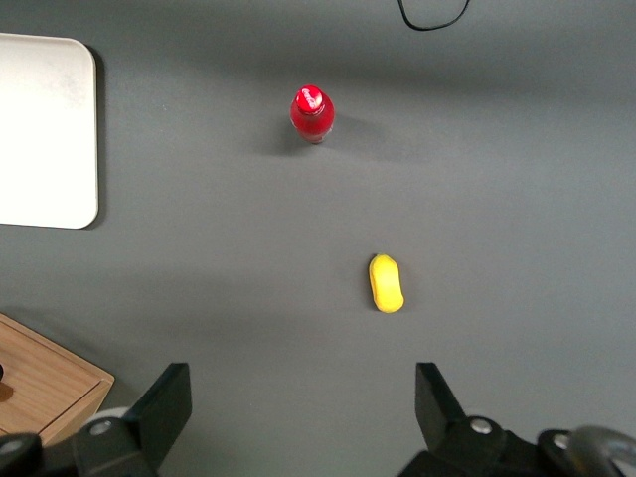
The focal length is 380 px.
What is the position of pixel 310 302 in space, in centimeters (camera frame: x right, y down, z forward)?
(-1.9, 9.9, 59.5)

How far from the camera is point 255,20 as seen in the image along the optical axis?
53.6 cm

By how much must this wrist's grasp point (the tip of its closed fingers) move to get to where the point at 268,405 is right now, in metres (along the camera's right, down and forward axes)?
(-0.078, 0.219, 0.466)

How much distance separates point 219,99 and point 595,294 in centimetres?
64.7

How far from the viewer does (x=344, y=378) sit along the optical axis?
0.614 metres

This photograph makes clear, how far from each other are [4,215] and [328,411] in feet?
1.925

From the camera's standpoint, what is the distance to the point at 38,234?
1.901ft

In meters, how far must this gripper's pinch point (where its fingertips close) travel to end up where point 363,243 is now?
0.435

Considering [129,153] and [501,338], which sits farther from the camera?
[501,338]

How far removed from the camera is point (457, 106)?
553mm

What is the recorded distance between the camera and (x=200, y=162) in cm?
56.4

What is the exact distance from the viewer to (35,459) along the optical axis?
9.4 centimetres

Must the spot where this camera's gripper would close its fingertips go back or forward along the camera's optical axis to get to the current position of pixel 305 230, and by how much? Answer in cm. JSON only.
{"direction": "forward", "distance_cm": 42.4}

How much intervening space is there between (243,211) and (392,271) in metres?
0.236

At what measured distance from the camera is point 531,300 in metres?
0.596

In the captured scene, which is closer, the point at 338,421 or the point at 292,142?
the point at 292,142

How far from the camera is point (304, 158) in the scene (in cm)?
56.4

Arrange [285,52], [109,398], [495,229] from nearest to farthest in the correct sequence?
[285,52], [495,229], [109,398]

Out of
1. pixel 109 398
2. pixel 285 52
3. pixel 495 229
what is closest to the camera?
pixel 285 52

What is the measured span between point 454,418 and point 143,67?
0.607 meters

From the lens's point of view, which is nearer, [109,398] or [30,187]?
[30,187]

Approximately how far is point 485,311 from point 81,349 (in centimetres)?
64.3

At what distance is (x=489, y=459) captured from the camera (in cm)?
8.4

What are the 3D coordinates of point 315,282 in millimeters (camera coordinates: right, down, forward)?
(-11, 67, 591)

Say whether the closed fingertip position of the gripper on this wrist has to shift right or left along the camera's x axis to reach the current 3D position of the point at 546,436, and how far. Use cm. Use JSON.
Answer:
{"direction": "right", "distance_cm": 6.3}

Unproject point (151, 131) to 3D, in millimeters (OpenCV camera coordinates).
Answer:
(-251, -157, 558)

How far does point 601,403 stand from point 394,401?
13.44 inches
